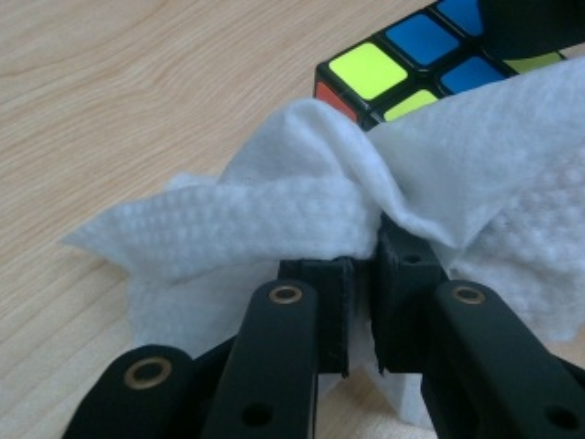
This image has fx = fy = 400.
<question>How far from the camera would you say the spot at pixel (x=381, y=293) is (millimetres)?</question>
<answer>about 67 mm</answer>
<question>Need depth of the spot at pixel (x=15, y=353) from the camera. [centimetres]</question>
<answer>about 11.8 cm</answer>
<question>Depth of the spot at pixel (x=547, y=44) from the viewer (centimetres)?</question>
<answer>about 8.1 cm</answer>
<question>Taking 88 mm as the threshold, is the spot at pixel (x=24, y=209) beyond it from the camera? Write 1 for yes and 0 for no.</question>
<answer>1</answer>
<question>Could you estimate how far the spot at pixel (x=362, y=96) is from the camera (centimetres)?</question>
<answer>about 8.8 cm</answer>
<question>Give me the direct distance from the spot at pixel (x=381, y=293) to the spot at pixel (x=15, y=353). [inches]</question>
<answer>about 4.4 in</answer>
